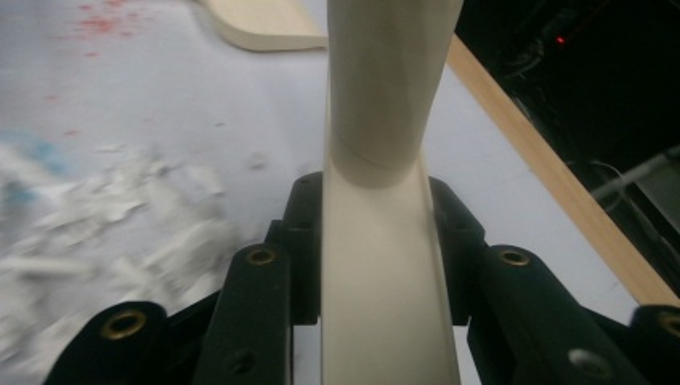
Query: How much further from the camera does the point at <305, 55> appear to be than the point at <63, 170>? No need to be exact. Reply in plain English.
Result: The point at <305, 55> sits 0.13 m further back.
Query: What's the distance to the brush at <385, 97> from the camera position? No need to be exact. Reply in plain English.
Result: Somewhere near 0.08 m.
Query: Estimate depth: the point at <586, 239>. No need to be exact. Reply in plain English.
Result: Roughly 0.31 m from the viewpoint.
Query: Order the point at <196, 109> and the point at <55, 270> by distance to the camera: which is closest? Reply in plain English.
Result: The point at <55, 270> is closest.
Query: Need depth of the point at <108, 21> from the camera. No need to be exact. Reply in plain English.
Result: 0.25 m or so.
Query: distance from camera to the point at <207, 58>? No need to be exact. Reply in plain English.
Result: The depth is 0.27 m.
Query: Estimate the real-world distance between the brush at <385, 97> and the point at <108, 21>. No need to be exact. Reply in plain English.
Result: Roughly 0.27 m.
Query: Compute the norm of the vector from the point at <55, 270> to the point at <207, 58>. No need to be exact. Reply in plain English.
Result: They're about 0.18 m apart.
